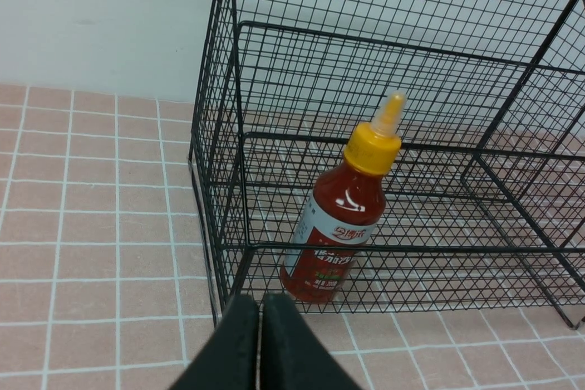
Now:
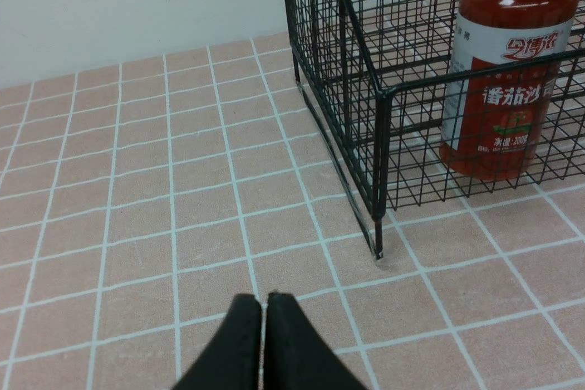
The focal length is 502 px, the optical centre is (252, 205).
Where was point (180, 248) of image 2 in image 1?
[59, 298]
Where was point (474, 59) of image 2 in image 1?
[314, 228]
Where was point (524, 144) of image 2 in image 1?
[333, 286]
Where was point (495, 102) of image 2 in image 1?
[321, 258]
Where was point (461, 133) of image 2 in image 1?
[296, 269]
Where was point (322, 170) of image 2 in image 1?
[192, 251]
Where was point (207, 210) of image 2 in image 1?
[89, 266]
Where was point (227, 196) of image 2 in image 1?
[109, 256]
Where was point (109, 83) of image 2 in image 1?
[13, 105]
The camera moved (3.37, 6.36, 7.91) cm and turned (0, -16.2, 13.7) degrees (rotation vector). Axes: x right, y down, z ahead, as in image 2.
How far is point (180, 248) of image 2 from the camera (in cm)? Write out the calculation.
Match in image 1: (59, 298)
Lens distortion: small
With the camera's turn undone = (59, 298) rotated by (0, 16.2, -13.7) degrees = (234, 317)
Shift in y = 317 - 248 = 69 px
Pixels from centre = 317 - 205 = 112 px
Depth = (focal length × move down - pixels from centre × move ahead) / shift = (502 × 6.36 - 112 × 7.91) / 69 = (3192.72 - 885.92) / 69 = 2306.8 / 69 = 33.4 cm
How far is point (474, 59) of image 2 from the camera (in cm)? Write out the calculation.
Match in image 1: (314, 228)
Lens distortion: small
With the camera's turn undone = (314, 228) rotated by (0, 16.2, -13.7) degrees = (470, 195)
Shift in y = 195 - 59 = 136 px
Pixels from centre = 195 - 205 = -10 px
Depth = (focal length × move down - pixels from centre × move ahead) / shift = (502 × 6.36 - (-10) × 7.91) / 136 = (3192.72 - (-79.1)) / 136 = 3271.82 / 136 = 24.1 cm
